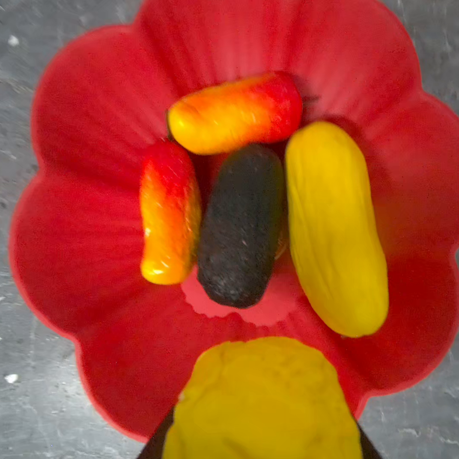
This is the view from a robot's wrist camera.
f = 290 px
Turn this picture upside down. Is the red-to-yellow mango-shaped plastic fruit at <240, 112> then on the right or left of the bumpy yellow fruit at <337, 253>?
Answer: Right.
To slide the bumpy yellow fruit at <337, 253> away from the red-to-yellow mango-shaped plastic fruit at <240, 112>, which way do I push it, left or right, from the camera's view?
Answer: Right.
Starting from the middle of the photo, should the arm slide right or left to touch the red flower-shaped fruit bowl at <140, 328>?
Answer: Left.
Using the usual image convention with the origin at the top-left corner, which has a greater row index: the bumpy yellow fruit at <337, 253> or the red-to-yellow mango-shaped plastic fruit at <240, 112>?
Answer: The bumpy yellow fruit.
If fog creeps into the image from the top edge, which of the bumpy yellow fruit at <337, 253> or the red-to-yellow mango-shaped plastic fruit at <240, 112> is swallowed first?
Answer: The red-to-yellow mango-shaped plastic fruit.
